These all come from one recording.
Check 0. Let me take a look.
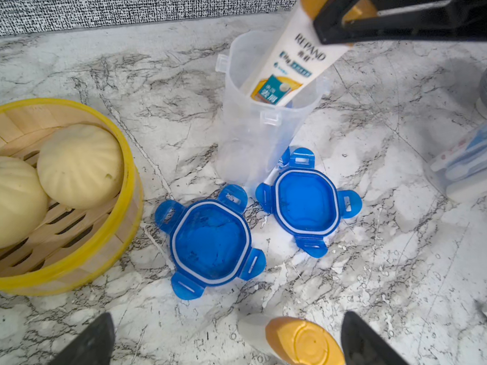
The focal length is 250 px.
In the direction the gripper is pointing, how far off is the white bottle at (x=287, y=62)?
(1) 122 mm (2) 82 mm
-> (1)
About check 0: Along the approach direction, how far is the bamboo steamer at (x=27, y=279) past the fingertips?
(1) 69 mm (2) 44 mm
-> (1)
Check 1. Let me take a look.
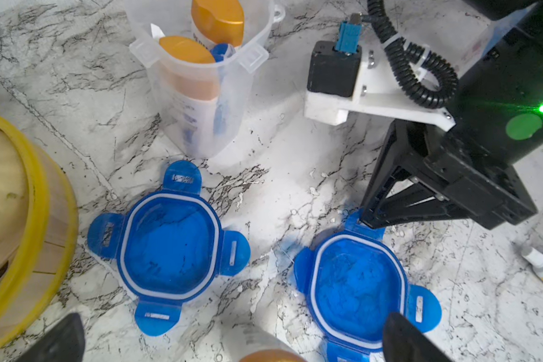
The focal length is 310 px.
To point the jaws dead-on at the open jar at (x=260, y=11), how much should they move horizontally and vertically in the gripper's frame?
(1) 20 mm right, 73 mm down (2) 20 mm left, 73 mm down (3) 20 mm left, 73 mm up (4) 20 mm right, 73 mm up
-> (4)
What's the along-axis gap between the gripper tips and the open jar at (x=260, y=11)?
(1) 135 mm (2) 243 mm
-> (1)
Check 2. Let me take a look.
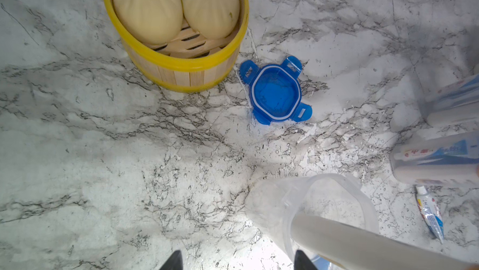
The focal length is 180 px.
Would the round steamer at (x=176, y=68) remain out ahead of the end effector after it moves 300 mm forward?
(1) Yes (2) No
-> (2)
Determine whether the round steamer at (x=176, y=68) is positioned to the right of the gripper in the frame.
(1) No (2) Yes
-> (1)
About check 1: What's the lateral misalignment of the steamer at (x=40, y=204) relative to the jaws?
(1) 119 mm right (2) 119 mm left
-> (2)
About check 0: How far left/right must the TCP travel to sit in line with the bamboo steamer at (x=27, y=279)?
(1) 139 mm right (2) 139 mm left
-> (2)
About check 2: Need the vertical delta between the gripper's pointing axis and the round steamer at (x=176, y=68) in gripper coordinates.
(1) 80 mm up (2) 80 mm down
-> (1)
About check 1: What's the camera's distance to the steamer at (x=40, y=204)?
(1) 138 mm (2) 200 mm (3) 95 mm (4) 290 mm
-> (2)
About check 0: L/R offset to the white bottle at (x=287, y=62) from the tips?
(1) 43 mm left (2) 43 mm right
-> (2)
